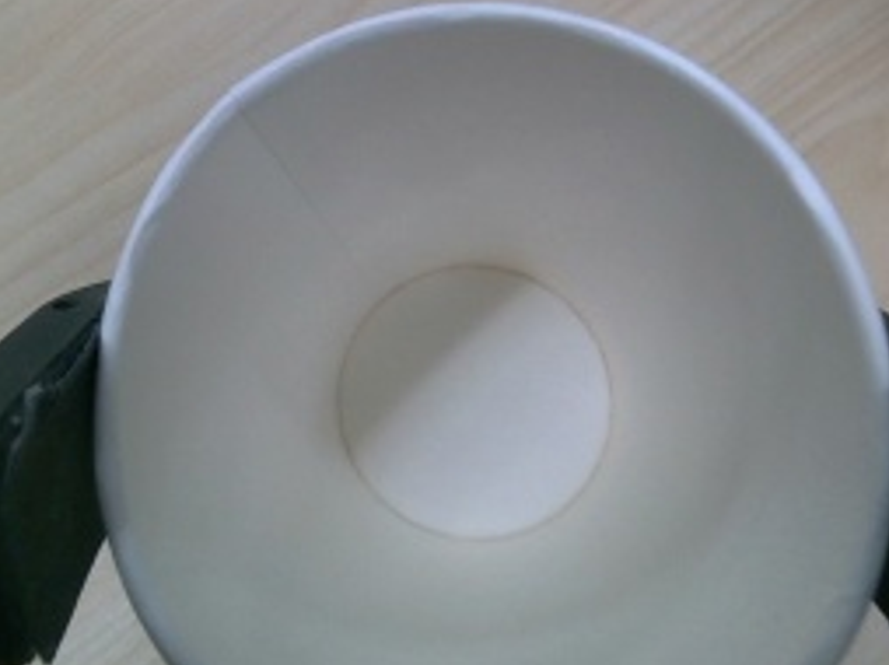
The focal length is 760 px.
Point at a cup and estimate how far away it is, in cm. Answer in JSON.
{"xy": [495, 358], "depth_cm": 11.9}
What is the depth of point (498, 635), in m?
0.082
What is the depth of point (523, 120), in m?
0.087
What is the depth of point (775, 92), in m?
0.184
